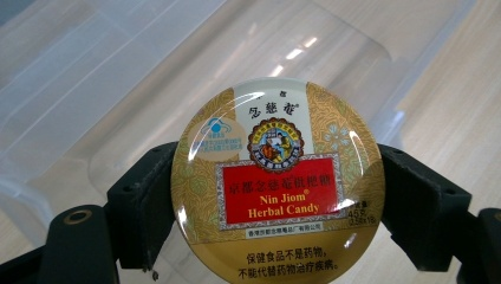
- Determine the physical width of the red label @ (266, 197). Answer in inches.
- 0.5 in
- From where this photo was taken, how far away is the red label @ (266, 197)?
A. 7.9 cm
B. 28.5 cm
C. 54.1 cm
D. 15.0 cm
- A
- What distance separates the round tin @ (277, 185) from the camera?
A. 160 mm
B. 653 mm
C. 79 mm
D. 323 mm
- C
